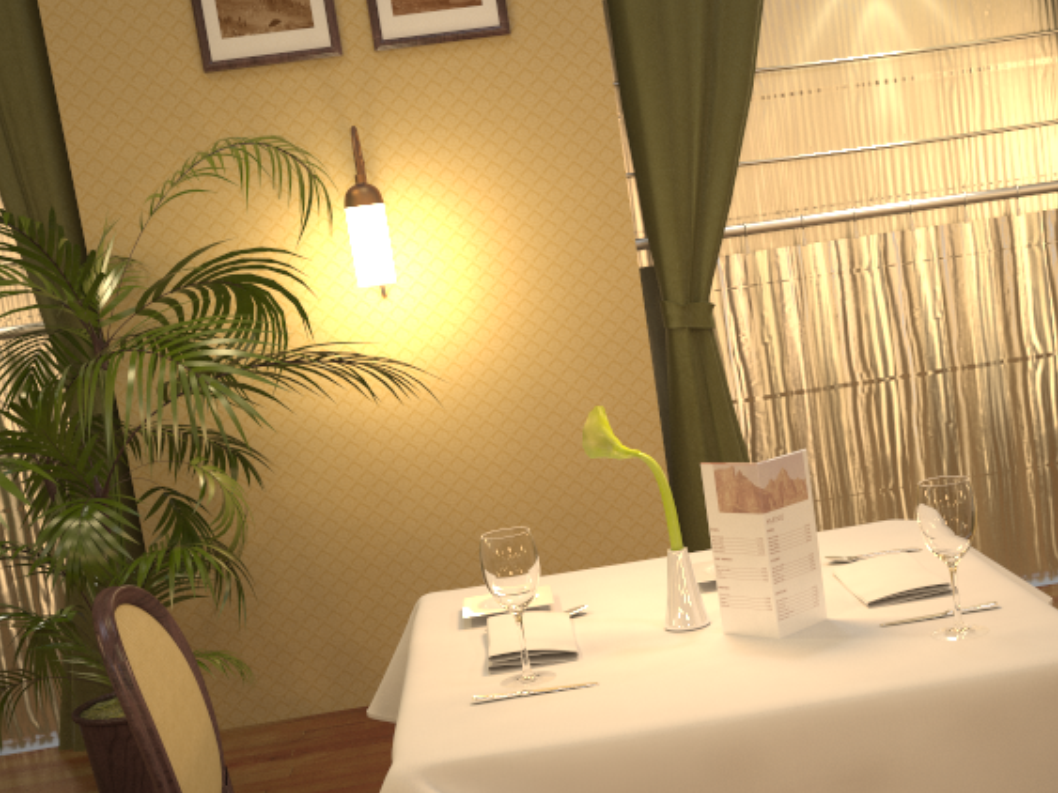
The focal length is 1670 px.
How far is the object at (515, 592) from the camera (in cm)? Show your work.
Endpoints: (496, 529), (537, 683)
Actual size ≈ 23.9 cm
Size in the image = √((537 - 496)² + (683 - 529)²) = 159 px
Distance from the camera = focal length · actual size / size in the image = 1670 · 23.9 / 159 = 251.0 cm
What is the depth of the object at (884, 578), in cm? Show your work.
Endpoints: (845, 587), (946, 568)
Actual size ≈ 17.4 cm
Size in the image = √((946 - 845)² + (587 - 568)²) = 103 px
Distance from the camera = focal length · actual size / size in the image = 1670 · 17.4 / 103 = 282.1 cm
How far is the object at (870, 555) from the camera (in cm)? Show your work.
Endpoints: (825, 560), (920, 550)
Actual size ≈ 17.4 cm
Size in the image = √((920 - 825)² + (560 - 550)²) = 96 px
Distance from the camera = focal length · actual size / size in the image = 1670 · 17.4 / 96 = 302.7 cm
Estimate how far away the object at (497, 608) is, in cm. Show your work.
Endpoints: (460, 608), (553, 596)
Actual size ≈ 16.6 cm
Size in the image = √((553 - 460)² + (608 - 596)²) = 94 px
Distance from the camera = focal length · actual size / size in the image = 1670 · 16.6 / 94 = 294.9 cm
